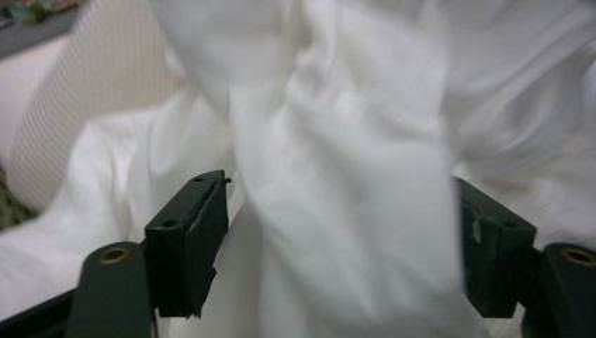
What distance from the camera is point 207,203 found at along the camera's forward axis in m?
0.08

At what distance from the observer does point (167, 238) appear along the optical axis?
0.07 m

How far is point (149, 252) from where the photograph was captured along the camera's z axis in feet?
0.22

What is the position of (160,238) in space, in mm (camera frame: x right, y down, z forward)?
(-30, 16, 67)

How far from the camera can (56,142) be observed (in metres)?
0.25

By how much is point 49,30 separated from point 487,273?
79.90 inches

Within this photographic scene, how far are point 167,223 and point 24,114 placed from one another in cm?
30.4

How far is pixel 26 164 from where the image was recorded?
0.801 feet

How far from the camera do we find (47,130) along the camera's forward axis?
10.21 inches

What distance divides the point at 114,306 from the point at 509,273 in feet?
0.27

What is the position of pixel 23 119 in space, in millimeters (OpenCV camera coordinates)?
(-246, -44, 271)

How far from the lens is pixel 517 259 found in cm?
6.9

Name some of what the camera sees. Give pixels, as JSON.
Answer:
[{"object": "white cloth", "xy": [338, 175]}]

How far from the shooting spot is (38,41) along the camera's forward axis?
1.44 metres

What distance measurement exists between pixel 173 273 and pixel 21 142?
0.923 feet
